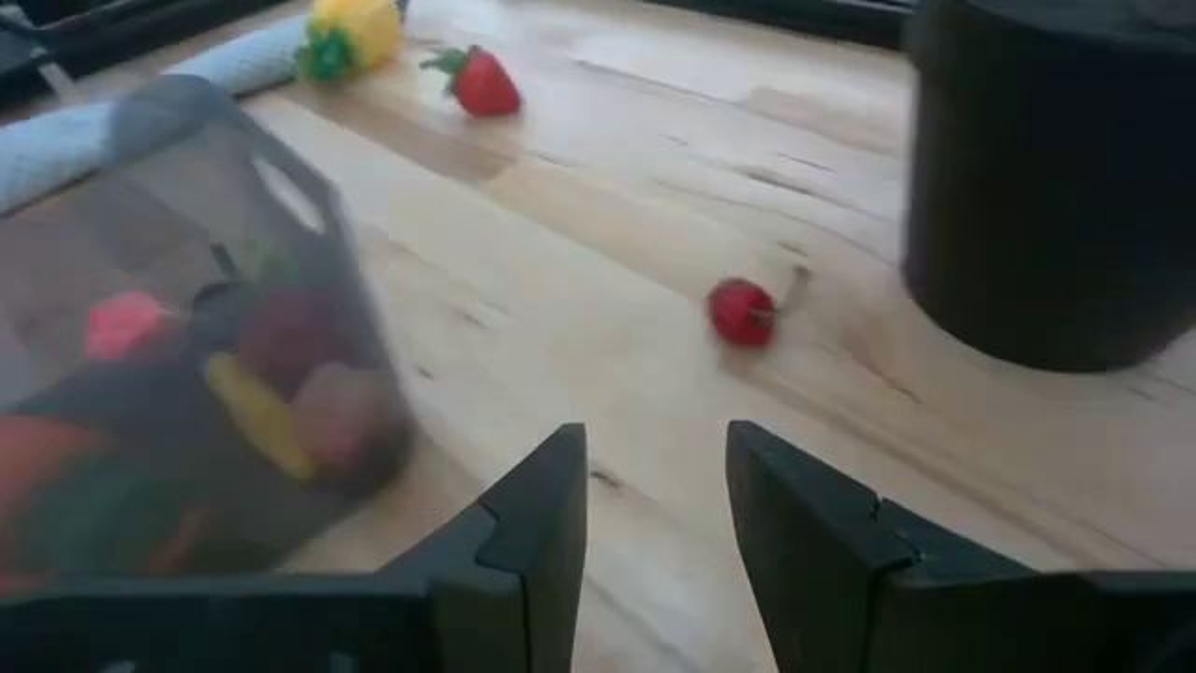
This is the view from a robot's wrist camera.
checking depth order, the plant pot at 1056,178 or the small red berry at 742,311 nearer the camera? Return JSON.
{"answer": "plant pot"}
